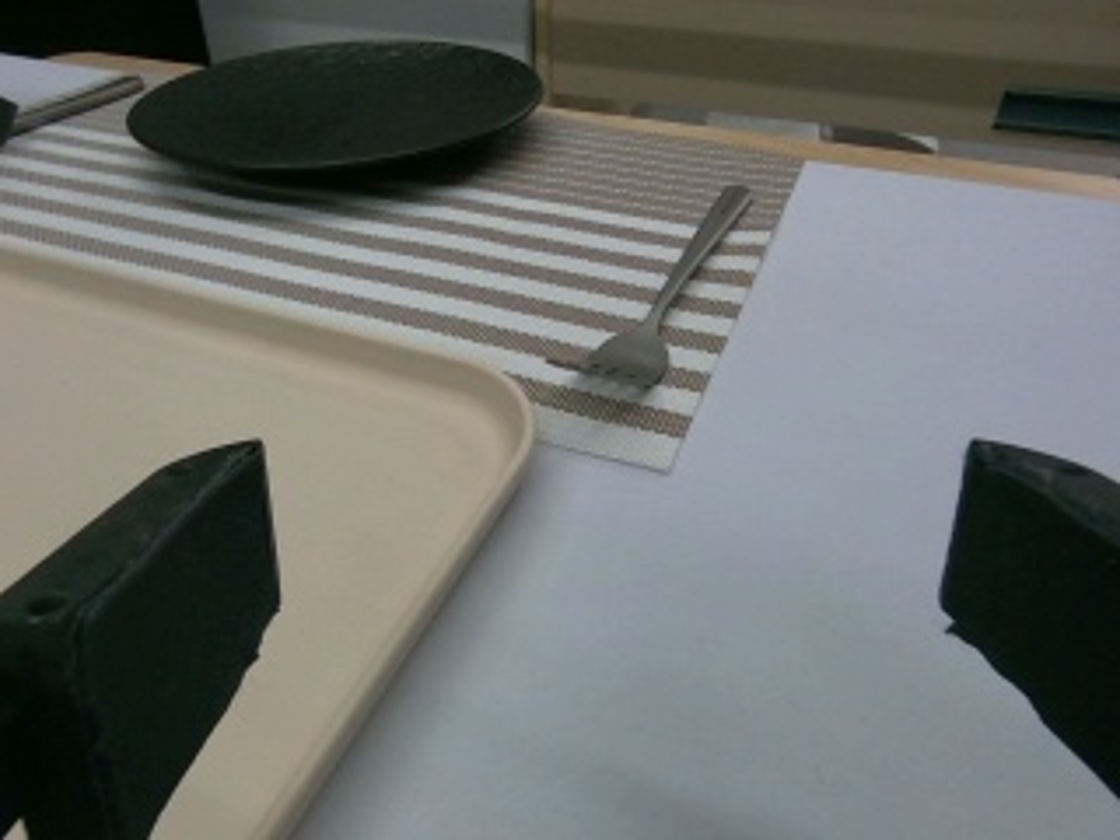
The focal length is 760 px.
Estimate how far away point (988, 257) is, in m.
0.298
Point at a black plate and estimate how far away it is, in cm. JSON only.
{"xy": [365, 103], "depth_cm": 41.7}
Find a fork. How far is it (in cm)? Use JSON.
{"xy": [631, 358], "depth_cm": 24.3}
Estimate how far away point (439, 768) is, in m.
0.142
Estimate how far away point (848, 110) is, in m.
1.295
